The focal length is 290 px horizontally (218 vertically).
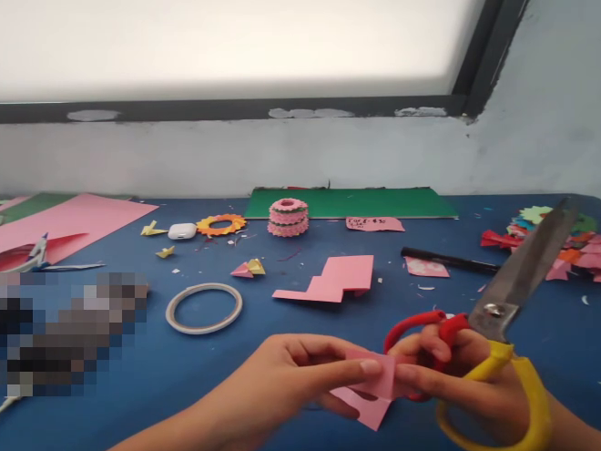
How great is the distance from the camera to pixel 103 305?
1.141 feet

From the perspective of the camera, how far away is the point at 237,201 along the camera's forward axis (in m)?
0.625

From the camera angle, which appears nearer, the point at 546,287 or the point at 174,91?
the point at 546,287

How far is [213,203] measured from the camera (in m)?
0.620

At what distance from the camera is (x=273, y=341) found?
0.205 m

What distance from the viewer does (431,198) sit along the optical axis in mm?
620

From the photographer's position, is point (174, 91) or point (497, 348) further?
point (174, 91)

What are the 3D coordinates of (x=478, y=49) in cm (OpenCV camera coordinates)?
(28.8, -37.7, 50.3)

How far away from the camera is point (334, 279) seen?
377 millimetres

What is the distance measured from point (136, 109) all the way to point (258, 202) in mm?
311

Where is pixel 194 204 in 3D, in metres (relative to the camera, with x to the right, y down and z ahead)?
(-0.222, -0.058, 0.618)

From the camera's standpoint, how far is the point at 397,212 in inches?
22.08

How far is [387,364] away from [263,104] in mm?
556

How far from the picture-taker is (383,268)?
1.380 feet

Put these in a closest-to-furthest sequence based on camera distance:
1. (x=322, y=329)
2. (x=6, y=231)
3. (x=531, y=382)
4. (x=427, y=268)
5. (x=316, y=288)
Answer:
(x=531, y=382) < (x=322, y=329) < (x=316, y=288) < (x=427, y=268) < (x=6, y=231)

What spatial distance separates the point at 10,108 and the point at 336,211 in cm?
65.5

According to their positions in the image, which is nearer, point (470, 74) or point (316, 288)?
point (316, 288)

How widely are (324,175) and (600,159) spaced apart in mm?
557

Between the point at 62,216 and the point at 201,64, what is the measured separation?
447 mm

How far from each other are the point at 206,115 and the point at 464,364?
60.4cm

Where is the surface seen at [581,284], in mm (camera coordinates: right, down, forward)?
(371, 103, 390)

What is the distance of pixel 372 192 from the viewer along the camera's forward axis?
2.113ft

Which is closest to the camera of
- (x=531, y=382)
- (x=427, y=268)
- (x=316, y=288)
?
(x=531, y=382)
